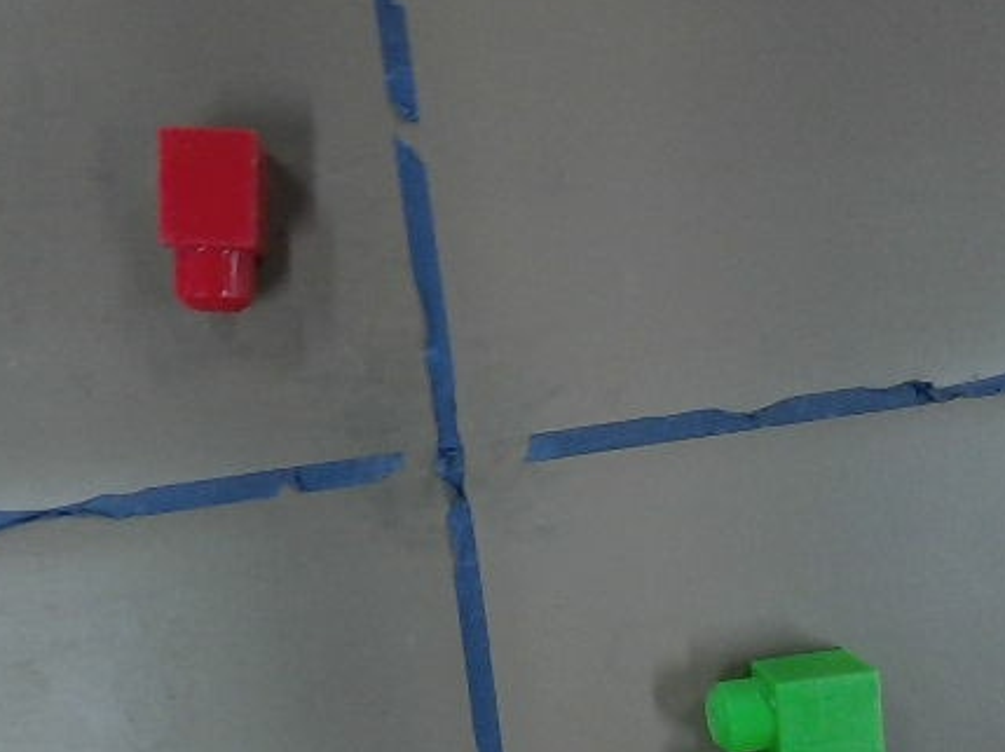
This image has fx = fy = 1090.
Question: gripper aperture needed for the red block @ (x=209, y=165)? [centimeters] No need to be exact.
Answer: About 3 cm across.

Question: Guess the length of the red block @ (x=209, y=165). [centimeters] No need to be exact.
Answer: Estimated 6 cm.

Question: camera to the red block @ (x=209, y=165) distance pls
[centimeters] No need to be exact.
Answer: Looks like 35 cm.

